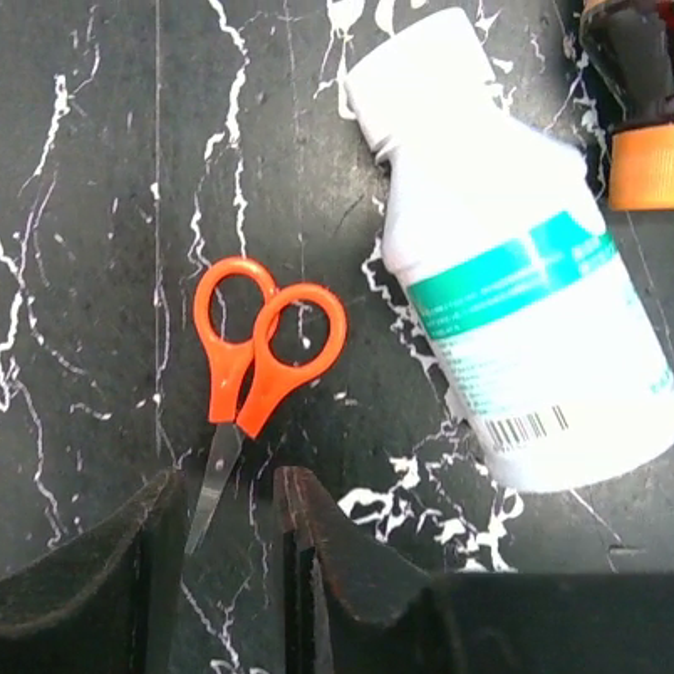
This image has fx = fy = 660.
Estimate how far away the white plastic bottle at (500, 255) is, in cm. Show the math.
Actual size ~ 4.1 cm
Opposite edges: (408, 296), (601, 212)
Size in pixels = sqrt((601 - 408)**2 + (296 - 212)**2) = 210 px
Depth = focal length * actual size / size in pixels = 660 * 4.1 / 210 = 12.9 cm
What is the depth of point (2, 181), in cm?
18.8
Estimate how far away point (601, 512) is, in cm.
18.1
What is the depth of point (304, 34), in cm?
16.5
